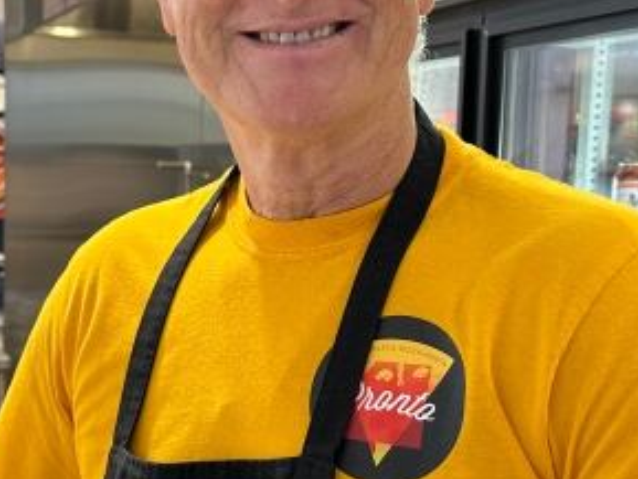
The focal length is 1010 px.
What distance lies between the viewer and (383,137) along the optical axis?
1052 millimetres

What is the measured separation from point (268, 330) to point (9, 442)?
417 millimetres

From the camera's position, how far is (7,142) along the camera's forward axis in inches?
199

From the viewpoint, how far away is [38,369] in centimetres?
124

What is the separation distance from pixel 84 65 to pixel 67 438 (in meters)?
4.00

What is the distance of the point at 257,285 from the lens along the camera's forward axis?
3.56 feet

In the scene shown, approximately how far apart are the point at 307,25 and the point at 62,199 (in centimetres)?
435

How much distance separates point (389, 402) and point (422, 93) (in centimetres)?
165

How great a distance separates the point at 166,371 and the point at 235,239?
168 mm

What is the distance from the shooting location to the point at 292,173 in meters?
1.07

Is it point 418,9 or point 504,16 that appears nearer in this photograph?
point 418,9

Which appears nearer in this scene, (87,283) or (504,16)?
(87,283)

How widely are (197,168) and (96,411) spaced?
11.4 ft

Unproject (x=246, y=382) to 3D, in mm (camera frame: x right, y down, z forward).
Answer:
(-77, 146, 1039)

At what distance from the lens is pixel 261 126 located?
3.39 feet

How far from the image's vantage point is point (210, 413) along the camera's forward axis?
1.04 m

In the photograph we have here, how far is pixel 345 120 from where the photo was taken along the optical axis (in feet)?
3.33

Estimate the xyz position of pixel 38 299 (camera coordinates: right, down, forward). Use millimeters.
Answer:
(-1462, 311, 5141)

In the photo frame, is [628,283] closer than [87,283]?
Yes

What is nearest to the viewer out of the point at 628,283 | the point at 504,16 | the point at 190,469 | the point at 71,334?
the point at 628,283

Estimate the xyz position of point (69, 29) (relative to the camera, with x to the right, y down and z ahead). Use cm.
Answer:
(-125, -105, 492)

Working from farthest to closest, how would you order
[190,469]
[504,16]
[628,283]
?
[504,16], [190,469], [628,283]

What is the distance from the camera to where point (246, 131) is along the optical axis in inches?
42.9
